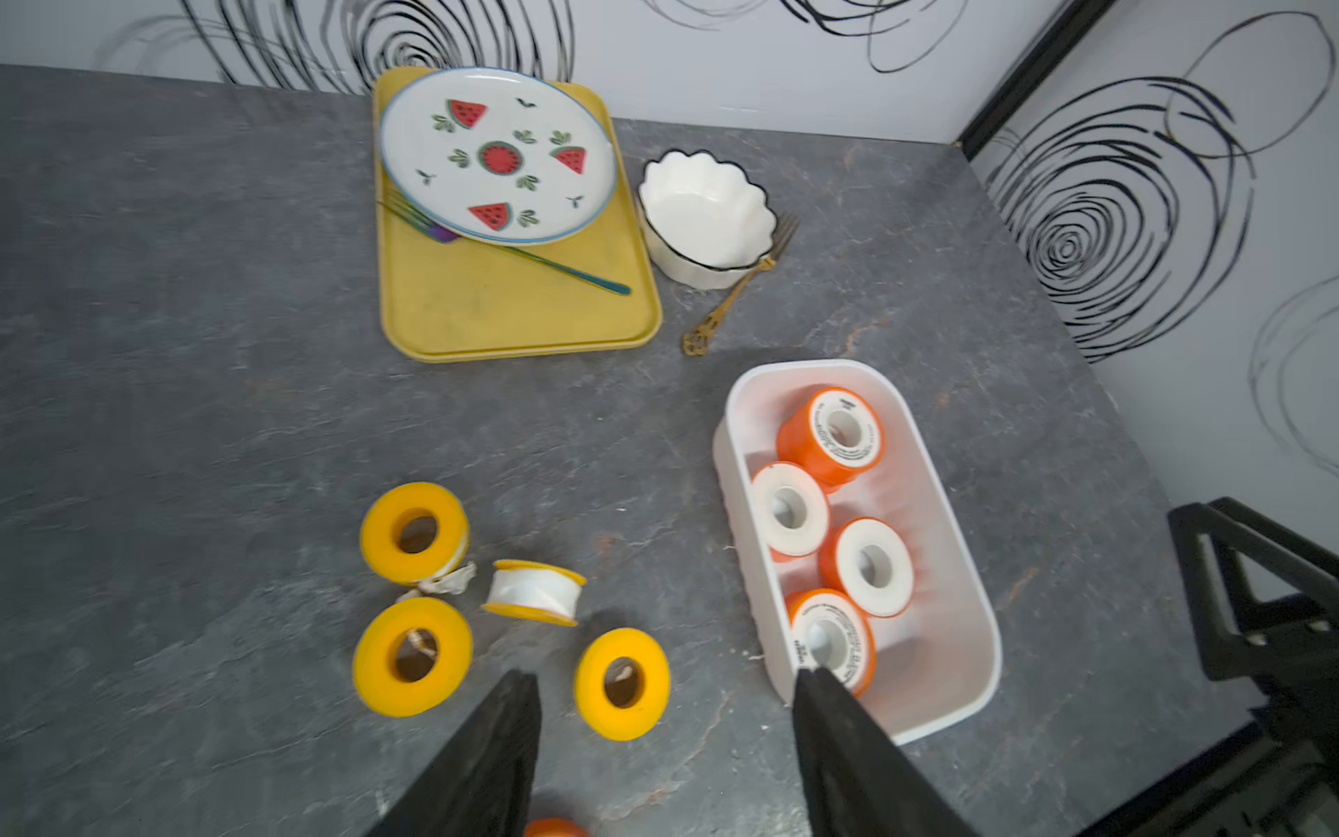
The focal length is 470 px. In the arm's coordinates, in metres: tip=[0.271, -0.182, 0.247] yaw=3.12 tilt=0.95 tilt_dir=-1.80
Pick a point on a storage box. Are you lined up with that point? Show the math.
Storage box: at (942, 572)
Where the gripper would land, going straight down: (563, 673)
Gap right in the image ≈ 0.275 m
Gap up in the image ≈ 0.062 m
Image right, in the arm's axes = (cos(yaw), sin(yaw)) = (cos(3.12), sin(3.12)) = (-1.000, 0.022)
Image up, in the arm's axes = (-sin(yaw), cos(yaw)) = (-0.022, -1.000)
Move = gap right × image right + gap up × image up = 0.275 × (-1.000, 0.022) + 0.062 × (-0.022, -1.000) = (-0.276, -0.056) m
Target = tip + move = (0.271, -0.182) + (-0.276, -0.056) = (-0.005, -0.238) m
Length of the move = √((-0.276)² + (-0.056)²) = 0.282 m
Lined up (within 0.02 m)? 0.282 ≥ 0.02, so no
